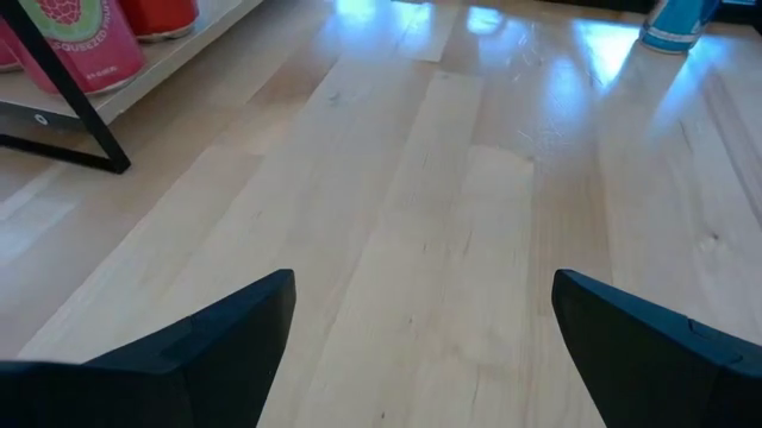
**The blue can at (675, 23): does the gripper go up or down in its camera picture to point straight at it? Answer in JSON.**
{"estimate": "up"}

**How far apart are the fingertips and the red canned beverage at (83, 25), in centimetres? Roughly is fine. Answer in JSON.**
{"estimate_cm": 24}

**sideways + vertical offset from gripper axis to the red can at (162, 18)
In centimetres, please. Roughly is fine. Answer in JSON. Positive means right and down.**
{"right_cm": -17, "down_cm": -10}

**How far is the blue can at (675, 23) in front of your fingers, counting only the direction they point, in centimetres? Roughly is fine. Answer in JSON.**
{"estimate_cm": 32}

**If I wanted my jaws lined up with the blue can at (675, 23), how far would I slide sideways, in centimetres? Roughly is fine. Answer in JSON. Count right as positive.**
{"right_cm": 27}

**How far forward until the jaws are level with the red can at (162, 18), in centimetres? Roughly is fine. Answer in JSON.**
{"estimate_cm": 21}

